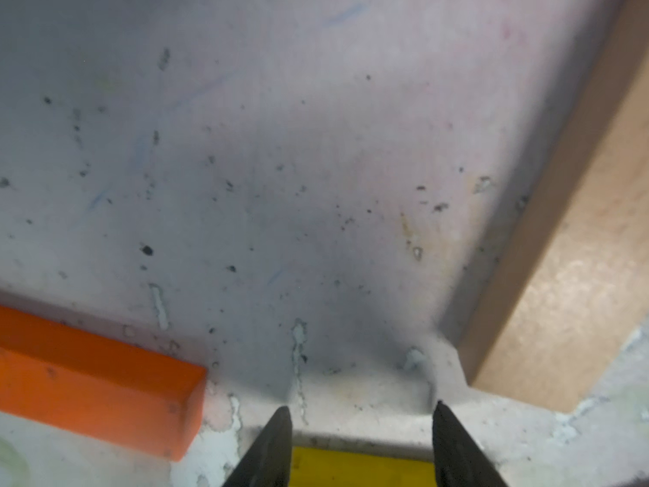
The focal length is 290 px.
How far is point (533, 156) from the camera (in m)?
0.065
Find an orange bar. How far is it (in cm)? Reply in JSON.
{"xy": [68, 372], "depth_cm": 8.6}
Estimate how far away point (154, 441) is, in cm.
9.4
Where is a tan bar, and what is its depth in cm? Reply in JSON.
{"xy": [629, 193], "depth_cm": 5.5}
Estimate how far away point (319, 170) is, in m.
0.071
